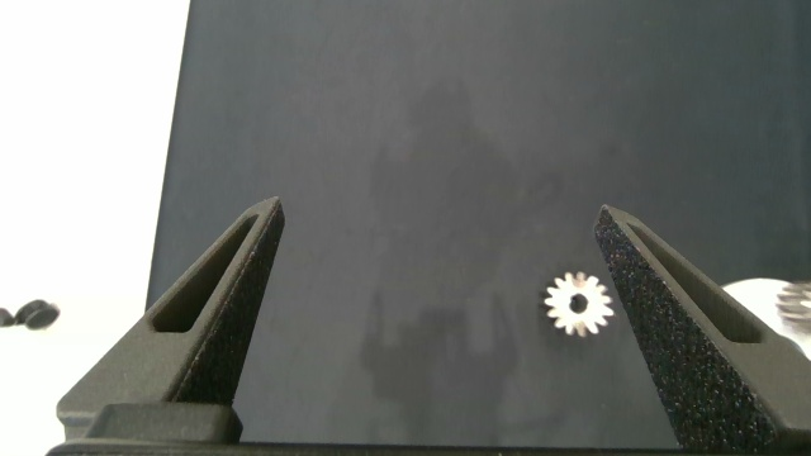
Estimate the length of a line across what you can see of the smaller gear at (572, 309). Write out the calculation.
True size ≈ 5.4 cm
Edge pixels: (556, 326), (599, 283)
Apparent size = √((599 − 556)² + (326 − 283)²) = 61 px
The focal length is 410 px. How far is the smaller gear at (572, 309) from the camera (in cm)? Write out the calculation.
Distance from the camera = focal length × true size / apparent size = 410 × 5.4 / 61 = 36.3 cm
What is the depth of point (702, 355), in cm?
7.7
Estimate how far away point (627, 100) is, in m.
0.391
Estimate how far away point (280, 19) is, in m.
0.438
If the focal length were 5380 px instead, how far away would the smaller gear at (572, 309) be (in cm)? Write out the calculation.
Distance from the camera = focal length × true size / apparent size = 5380 × 5.4 / 61 = 476.3 cm
